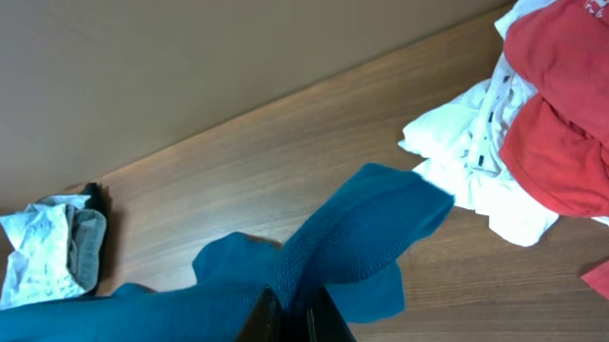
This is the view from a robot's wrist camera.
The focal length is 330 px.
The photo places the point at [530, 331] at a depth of 34 cm.
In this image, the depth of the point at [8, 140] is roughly 62 cm.
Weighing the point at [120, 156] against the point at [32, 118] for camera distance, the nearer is the point at [32, 118].
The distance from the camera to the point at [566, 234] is 36 cm.
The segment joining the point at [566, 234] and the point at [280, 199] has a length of 38 cm.
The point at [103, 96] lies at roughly 54 cm from the camera.
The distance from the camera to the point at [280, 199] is 54 cm.
